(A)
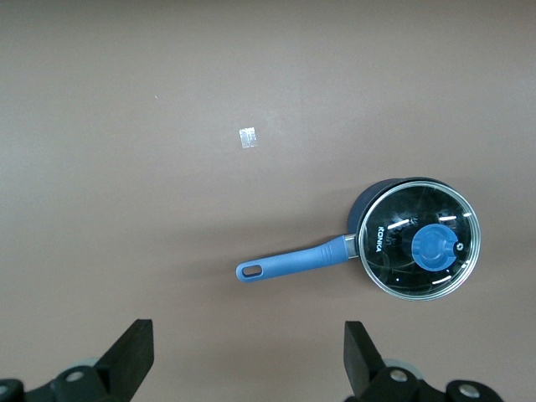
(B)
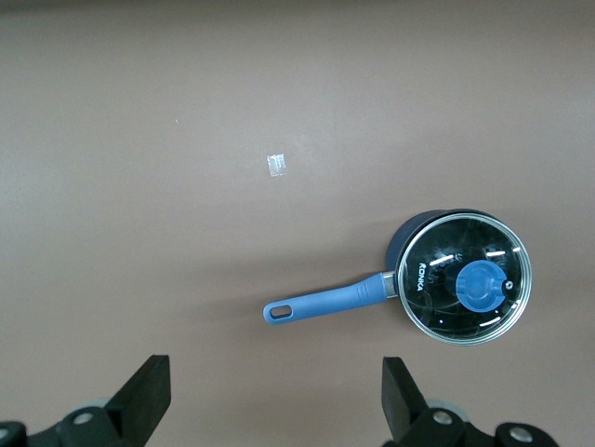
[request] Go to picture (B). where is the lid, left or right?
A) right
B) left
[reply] A
